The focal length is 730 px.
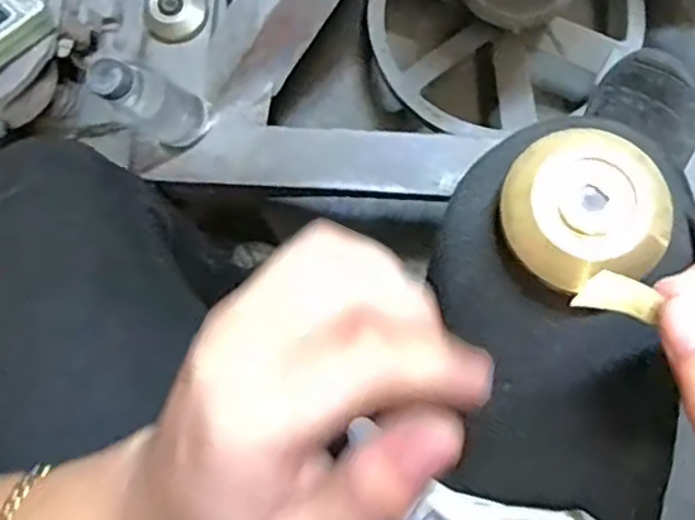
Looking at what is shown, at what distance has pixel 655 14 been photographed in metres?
0.93

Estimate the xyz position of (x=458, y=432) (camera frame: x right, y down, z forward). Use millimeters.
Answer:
(30, 43, 199)

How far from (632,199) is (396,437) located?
0.12 m

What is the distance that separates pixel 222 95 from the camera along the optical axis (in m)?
0.69

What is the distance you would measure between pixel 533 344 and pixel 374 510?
0.10 m

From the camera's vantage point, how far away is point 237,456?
0.666 ft

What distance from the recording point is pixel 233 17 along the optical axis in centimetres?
66.8

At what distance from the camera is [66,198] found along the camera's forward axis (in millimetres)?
538

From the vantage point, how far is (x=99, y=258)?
1.835ft

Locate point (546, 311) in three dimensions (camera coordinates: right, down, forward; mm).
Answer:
(76, 18, 274)

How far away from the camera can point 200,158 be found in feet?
2.29

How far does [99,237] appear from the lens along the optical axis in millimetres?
554

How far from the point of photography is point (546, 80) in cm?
91.6

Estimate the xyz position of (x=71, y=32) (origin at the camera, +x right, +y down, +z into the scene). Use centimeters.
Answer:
(-27.3, -23.2, 73.1)
